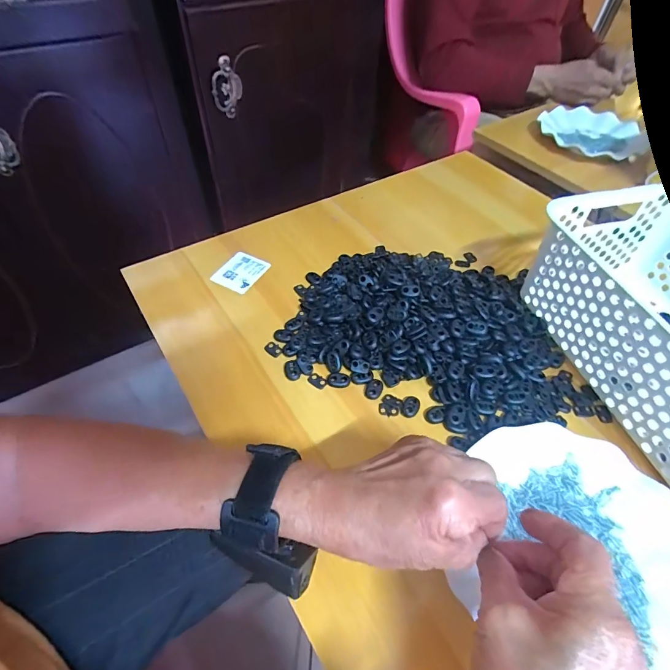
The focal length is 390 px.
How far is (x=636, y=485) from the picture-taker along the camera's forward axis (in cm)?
31.0

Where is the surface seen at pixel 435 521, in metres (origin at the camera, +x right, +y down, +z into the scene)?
(0.051, 0.096, 0.198)

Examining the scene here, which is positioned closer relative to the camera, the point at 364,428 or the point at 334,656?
the point at 334,656

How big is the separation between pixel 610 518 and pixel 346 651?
0.22 m

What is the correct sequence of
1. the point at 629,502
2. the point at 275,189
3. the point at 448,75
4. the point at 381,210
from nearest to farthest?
the point at 629,502 → the point at 381,210 → the point at 448,75 → the point at 275,189

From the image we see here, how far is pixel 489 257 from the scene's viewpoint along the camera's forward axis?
1.663 ft

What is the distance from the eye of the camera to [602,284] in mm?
336

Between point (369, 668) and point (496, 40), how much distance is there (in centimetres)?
108.8

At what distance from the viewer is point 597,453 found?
0.32 meters

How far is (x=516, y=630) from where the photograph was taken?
18.0 centimetres

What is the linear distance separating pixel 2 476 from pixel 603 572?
323 millimetres

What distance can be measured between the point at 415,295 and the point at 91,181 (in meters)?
0.85

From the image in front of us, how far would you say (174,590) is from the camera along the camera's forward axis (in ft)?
1.06

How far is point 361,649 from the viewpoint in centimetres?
25.1

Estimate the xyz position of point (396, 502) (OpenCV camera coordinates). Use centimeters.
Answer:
(3.3, 9.0, 20.8)

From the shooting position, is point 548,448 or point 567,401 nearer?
point 548,448

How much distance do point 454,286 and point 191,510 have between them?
0.33 metres

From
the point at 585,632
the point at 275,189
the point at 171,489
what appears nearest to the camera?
the point at 585,632

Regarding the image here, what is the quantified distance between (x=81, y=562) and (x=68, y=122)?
70.8 centimetres

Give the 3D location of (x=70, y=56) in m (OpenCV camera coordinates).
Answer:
(-0.391, -0.412, 0.572)

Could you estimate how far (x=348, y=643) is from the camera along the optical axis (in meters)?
0.25

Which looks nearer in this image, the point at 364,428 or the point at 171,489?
the point at 171,489

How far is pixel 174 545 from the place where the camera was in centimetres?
33.0
